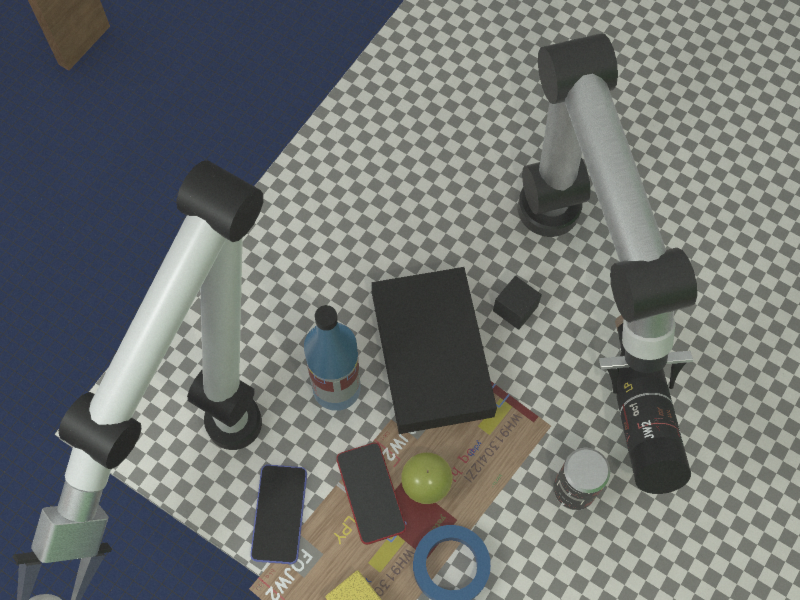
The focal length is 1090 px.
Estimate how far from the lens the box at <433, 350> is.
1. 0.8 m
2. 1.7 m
2.
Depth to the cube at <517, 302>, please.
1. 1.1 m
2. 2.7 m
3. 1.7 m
3.
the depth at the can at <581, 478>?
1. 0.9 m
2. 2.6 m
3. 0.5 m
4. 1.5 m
4.
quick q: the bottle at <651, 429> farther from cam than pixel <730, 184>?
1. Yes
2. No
2.
